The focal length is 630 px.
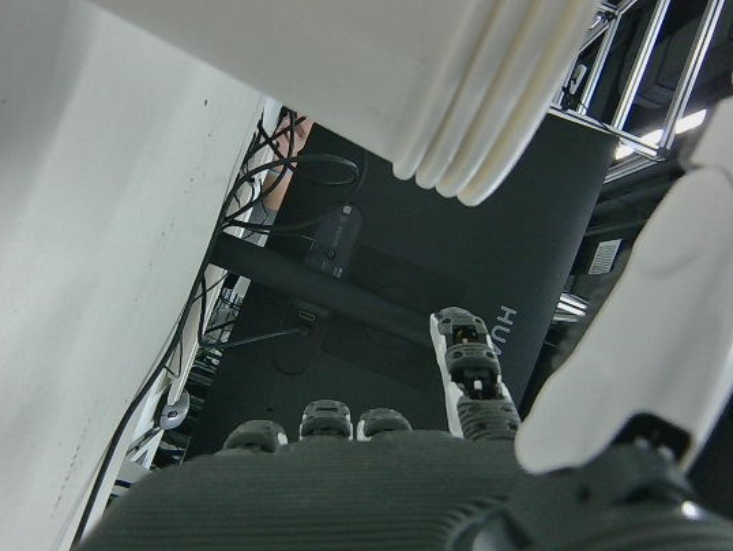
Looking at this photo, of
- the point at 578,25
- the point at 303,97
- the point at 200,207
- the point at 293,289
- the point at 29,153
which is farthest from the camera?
the point at 293,289

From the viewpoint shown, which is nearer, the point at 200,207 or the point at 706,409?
the point at 706,409

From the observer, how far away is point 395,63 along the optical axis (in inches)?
5.04

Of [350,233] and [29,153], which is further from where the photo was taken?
[350,233]

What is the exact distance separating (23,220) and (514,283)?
546 mm

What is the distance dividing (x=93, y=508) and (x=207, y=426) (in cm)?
25.9

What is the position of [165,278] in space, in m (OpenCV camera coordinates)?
(-0.128, 0.002, 0.398)

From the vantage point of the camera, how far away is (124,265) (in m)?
0.305

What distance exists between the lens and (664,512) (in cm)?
7.9

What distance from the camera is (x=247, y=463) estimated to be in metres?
0.103

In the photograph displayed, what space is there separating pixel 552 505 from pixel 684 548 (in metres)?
0.016

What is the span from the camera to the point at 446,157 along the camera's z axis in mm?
140

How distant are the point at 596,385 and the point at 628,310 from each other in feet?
0.038

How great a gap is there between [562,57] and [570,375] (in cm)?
6.5

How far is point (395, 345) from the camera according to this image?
66.8cm

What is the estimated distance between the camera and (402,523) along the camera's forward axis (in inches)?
3.48

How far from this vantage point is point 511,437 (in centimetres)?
17.6

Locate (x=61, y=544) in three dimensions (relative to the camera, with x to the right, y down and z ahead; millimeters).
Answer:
(-193, 171, 392)

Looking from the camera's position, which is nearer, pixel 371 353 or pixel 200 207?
pixel 200 207

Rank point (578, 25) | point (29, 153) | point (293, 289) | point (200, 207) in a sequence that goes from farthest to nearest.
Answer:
point (293, 289) → point (200, 207) → point (29, 153) → point (578, 25)

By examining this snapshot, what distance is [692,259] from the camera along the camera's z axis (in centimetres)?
8.5

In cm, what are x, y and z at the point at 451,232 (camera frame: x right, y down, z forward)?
(9.0, -4.6, 67.8)

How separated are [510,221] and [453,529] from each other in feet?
2.014
